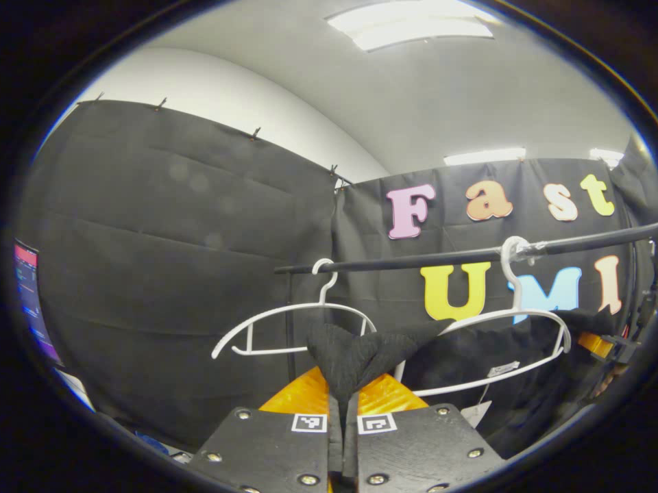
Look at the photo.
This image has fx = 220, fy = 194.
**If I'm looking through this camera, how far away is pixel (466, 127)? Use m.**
1.838 m

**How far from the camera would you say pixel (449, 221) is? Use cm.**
99.1 cm

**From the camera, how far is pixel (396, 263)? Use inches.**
11.9 in

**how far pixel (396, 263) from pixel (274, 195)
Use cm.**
93.3 cm

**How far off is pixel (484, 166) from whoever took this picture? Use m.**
0.905 m

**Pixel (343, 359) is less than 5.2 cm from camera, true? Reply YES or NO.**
NO

